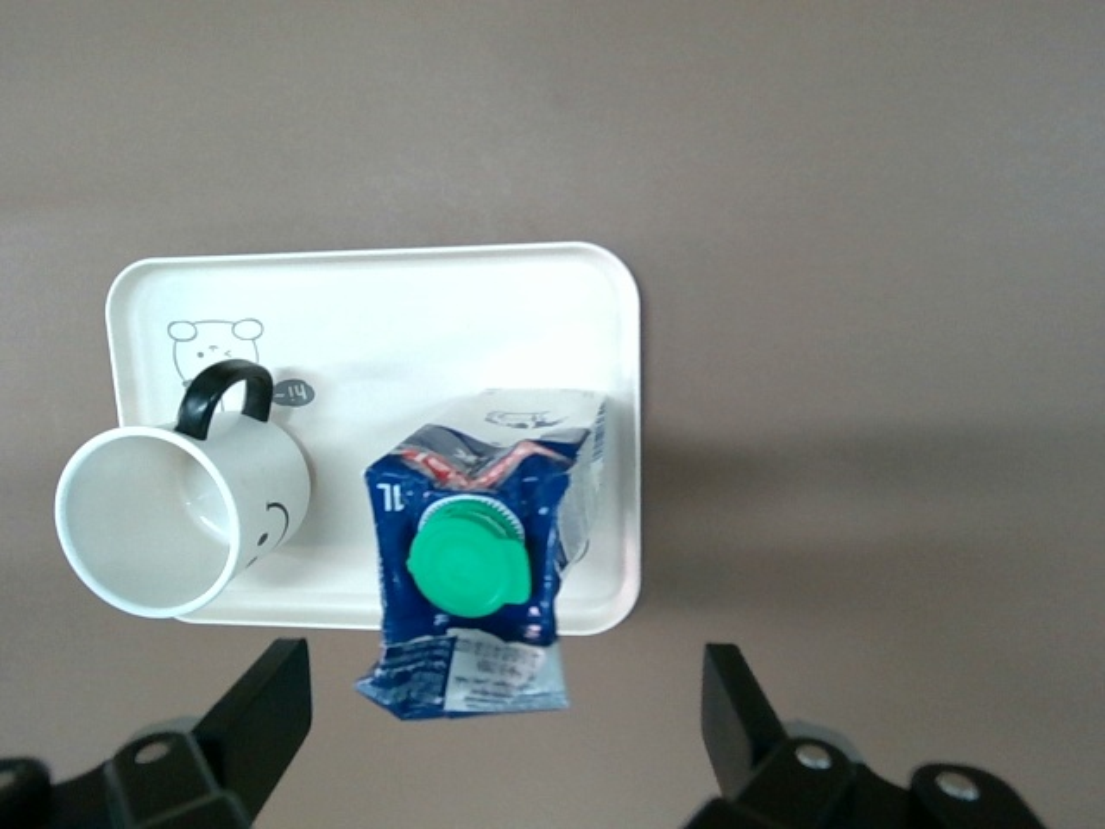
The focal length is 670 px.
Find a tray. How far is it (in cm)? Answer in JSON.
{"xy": [370, 337], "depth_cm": 38.2}
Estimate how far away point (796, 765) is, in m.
0.102
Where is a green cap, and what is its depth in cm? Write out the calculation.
Position in the image: (470, 562)
Edges: (468, 496), (468, 617)
Size in pixels = 617 - 496 = 121 px
True size ≈ 3.3 cm
Depth = focal length · true size / size in pixels = 670 · 3.3 / 121 = 18.3 cm
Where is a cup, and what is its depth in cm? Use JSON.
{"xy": [166, 510], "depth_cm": 38.1}
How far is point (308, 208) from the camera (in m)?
0.376
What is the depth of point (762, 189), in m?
0.350
